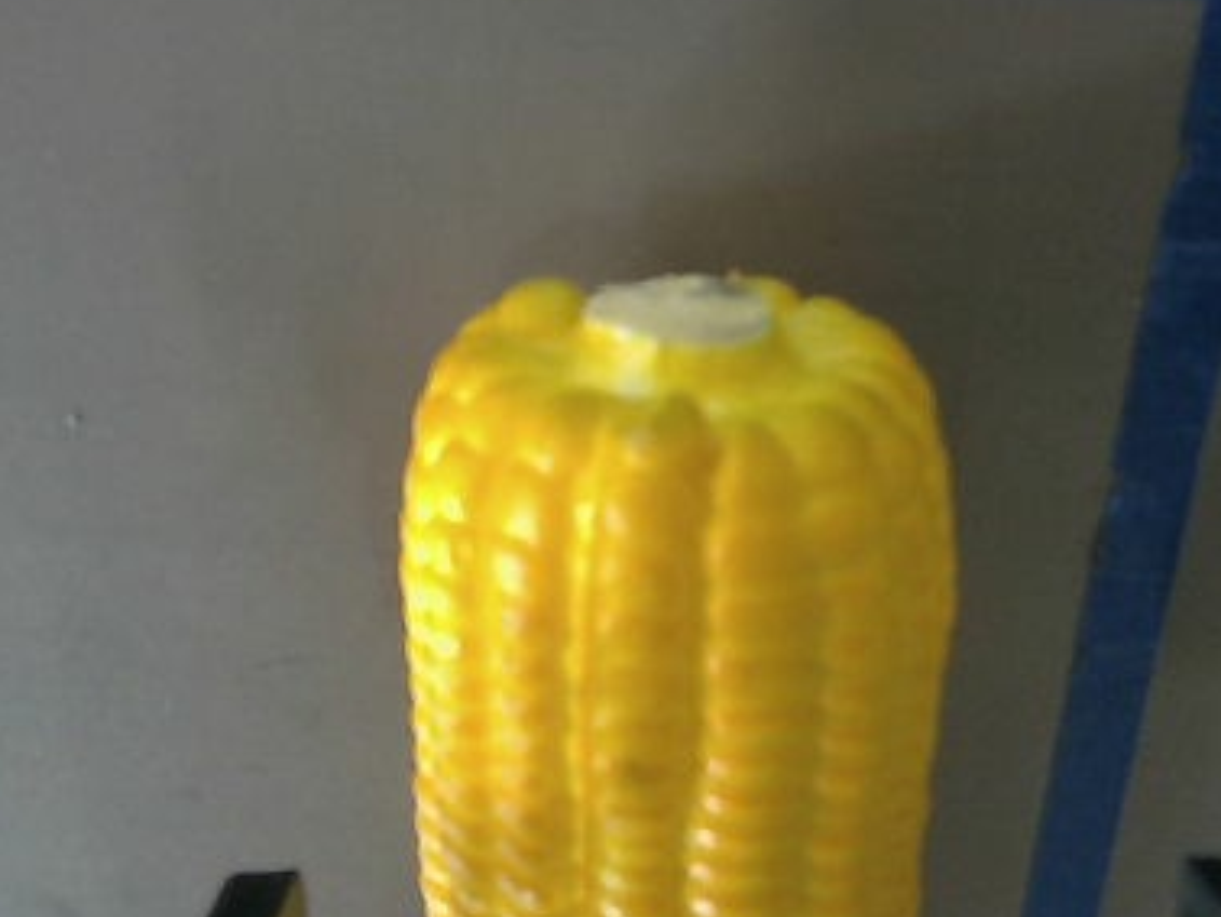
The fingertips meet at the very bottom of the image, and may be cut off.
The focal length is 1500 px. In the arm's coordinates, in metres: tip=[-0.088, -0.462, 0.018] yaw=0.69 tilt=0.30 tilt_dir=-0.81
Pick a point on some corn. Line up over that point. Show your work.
Corn: pixel (681, 477)
Where the gripper would land: (730, 906)
Offset right in the image ≈ -0.007 m
Offset up in the image ≈ 0.063 m
Image right, in the arm's axes = (cos(yaw), sin(yaw)) = (cos(0.69), sin(0.69)) = (0.771, 0.637)
Image up, in the arm's axes = (-sin(yaw), cos(yaw)) = (-0.637, 0.771)
Move = offset right · image right + offset up · image up = -0.007 · (0.771, 0.637) + 0.063 · (-0.637, 0.771) = (-0.046, 0.044) m
Target = tip + move = (-0.088, -0.462) + (-0.046, 0.044) = (-0.134, -0.418) m
Length of the move = √((-0.046)² + 0.044²) = 0.064 m
Lined up already (within 0.02 m)? 0.064 ≥ 0.02, so no
